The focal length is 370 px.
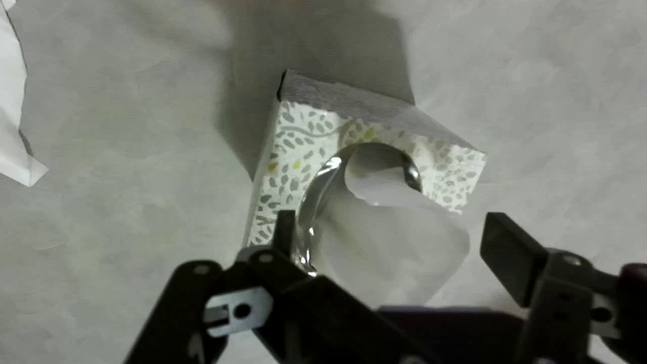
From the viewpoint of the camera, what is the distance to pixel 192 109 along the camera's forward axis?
309 millimetres

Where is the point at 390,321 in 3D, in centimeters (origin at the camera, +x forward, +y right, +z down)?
(8.9, 1.6, 3.3)

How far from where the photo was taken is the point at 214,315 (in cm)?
10.3

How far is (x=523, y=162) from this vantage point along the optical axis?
0.341 metres

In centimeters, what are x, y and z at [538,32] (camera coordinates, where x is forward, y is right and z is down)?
(29.7, 17.2, -12.1)

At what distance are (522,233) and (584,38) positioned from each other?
0.255 m

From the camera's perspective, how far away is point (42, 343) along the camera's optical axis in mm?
404

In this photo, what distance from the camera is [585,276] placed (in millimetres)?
111

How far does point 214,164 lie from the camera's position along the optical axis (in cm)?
32.9

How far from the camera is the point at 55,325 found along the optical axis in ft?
1.293

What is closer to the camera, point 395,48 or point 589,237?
point 395,48

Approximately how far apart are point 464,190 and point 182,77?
23.1 cm

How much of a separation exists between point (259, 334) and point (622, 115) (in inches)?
14.62

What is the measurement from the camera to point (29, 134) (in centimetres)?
31.2

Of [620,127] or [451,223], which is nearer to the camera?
[451,223]

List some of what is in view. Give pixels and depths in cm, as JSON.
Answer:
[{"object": "white tissue", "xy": [394, 237], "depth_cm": 17.5}]

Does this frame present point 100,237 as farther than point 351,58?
Yes

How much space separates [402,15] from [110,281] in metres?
0.370
